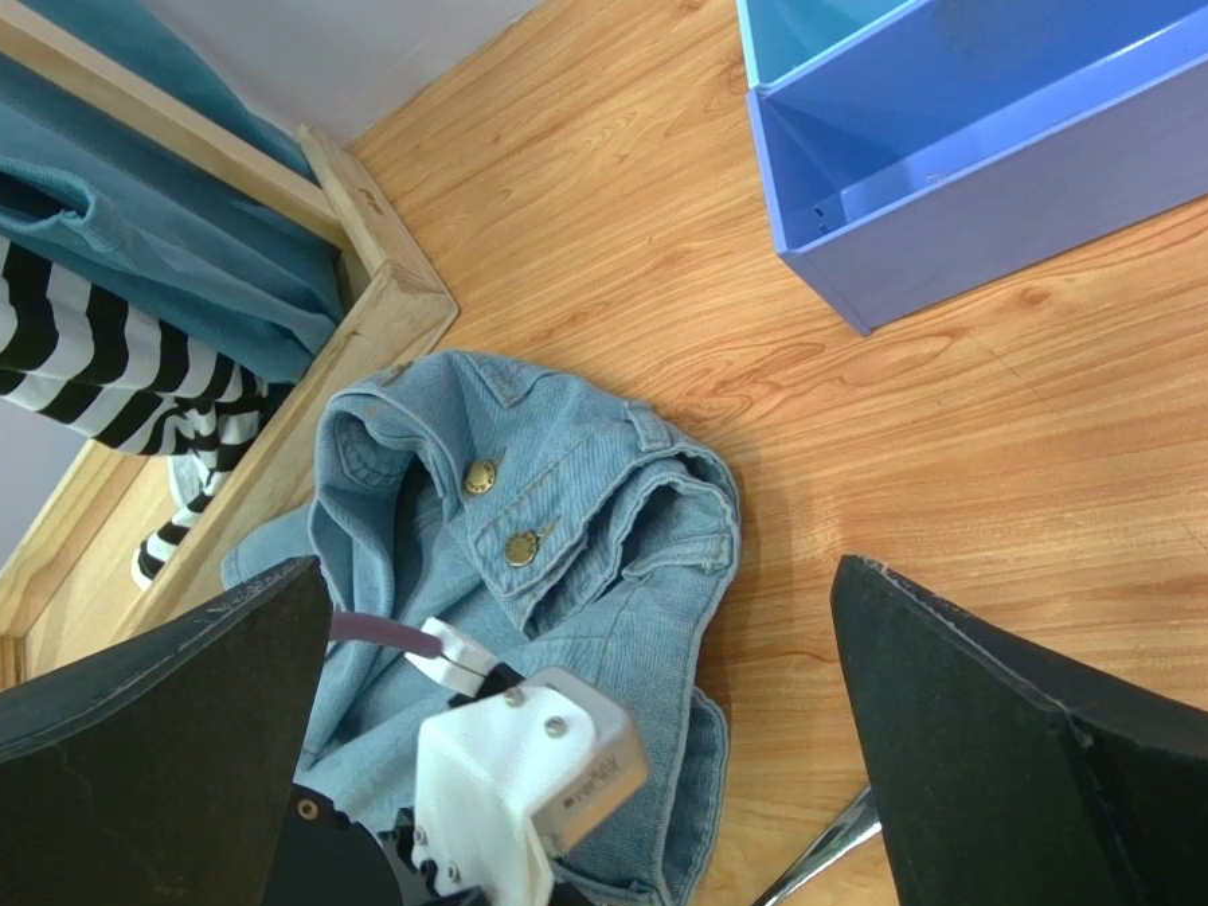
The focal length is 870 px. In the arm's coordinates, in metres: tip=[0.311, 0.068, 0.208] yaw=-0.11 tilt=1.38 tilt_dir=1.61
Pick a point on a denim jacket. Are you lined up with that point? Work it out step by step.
Denim jacket: at (522, 512)
Where the gripper would land if it went straight down: (944, 726)
Offset right in the picture ~ -0.157 m
Offset up in the picture ~ 0.106 m
Picture right, in the arm's axes = (cos(yaw), sin(yaw)) = (cos(-0.11), sin(-0.11)) = (0.994, -0.110)
Picture up, in the arm's axes = (-sin(yaw), cos(yaw)) = (0.110, 0.994)
Move = offset right * picture right + offset up * picture up = -0.157 * (0.994, -0.110) + 0.106 * (0.110, 0.994) = (-0.144, 0.123) m
New position = tip + move = (0.311, 0.068) + (-0.144, 0.123) = (0.167, 0.191) m
Length of the move = sqrt((-0.144)**2 + 0.123**2) = 0.189 m
Lined up (within 0.02 m)? 0.189 >= 0.02, so no
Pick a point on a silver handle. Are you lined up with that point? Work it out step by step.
Silver handle: at (856, 824)
Where the gripper would land if it went straight down: (944, 726)
Offset right in the picture ~ -0.035 m
Offset up in the picture ~ -0.029 m
Picture right, in the arm's axes = (cos(yaw), sin(yaw)) = (cos(-0.11), sin(-0.11)) = (0.994, -0.110)
Picture up, in the arm's axes = (-sin(yaw), cos(yaw)) = (0.110, 0.994)
Move = offset right * picture right + offset up * picture up = -0.035 * (0.994, -0.110) + (-0.029) * (0.110, 0.994) = (-0.038, -0.025) m
New position = tip + move = (0.311, 0.068) + (-0.038, -0.025) = (0.273, 0.043) m
Length of the move = sqrt((-0.038)**2 + (-0.025)**2) = 0.045 m
Lined up (within 0.02 m)? 0.045 >= 0.02, so no
